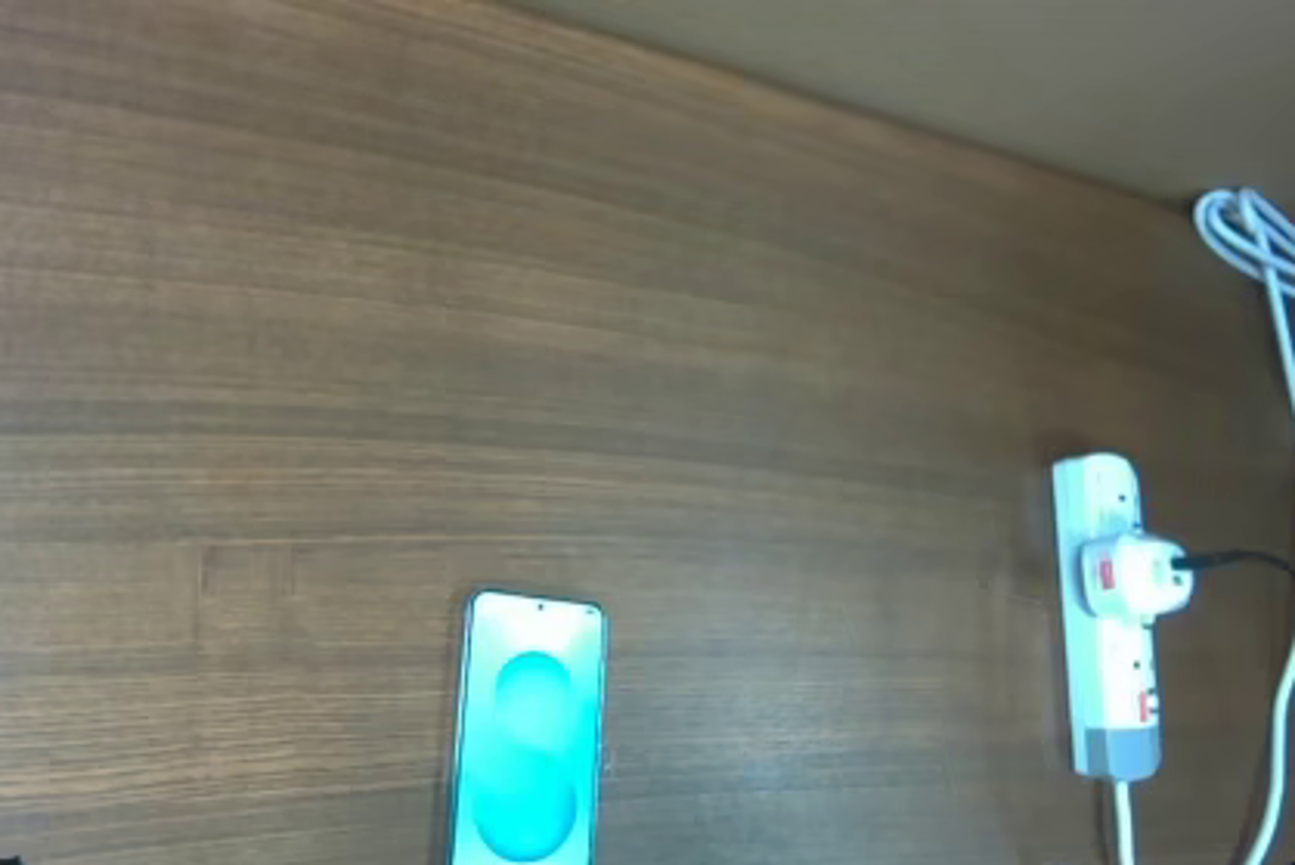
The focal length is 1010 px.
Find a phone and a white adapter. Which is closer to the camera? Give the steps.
Phone: pixel (534, 637), depth ≈ 46.2 cm
White adapter: pixel (1126, 587), depth ≈ 59.4 cm
Comparison: 46.2 < 59.4
Closer: phone
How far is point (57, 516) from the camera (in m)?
0.387
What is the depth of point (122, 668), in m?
0.391
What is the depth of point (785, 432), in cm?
55.4
